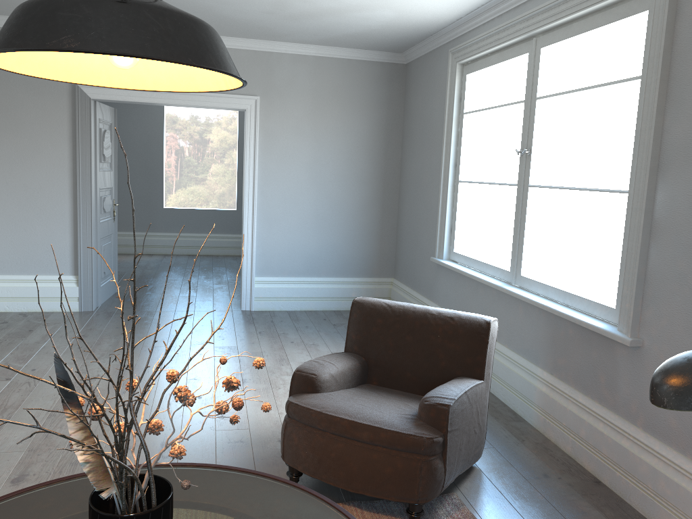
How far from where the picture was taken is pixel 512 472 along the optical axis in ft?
10.1

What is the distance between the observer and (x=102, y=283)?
6312mm

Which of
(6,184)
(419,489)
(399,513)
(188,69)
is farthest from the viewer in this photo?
(6,184)

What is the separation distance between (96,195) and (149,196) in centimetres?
388

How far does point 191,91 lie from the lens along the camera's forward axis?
145 cm

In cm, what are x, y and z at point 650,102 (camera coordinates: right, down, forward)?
(141, -71, 277)

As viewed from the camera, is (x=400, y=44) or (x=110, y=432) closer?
(x=110, y=432)

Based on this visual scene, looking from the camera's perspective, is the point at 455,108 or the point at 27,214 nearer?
the point at 455,108

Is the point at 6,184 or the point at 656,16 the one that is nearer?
the point at 656,16

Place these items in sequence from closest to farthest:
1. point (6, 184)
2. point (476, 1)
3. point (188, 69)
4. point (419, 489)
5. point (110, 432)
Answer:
point (188, 69), point (419, 489), point (110, 432), point (476, 1), point (6, 184)

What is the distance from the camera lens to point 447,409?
2525mm

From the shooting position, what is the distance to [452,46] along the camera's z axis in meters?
5.12

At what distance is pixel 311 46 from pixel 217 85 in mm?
4928

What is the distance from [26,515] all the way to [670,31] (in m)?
3.07

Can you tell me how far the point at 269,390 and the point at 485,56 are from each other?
2.98m

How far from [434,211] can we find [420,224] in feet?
1.27

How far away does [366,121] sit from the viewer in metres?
6.32

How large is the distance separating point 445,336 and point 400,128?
3803 millimetres

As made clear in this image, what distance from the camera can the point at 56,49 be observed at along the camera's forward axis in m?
0.98

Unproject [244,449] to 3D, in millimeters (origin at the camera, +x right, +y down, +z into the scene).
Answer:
(-542, 1035, 3195)

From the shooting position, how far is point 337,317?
6.20m

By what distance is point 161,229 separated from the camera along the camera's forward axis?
32.5 ft

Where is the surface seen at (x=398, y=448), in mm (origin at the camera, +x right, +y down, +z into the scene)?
(216, 793, 2467)
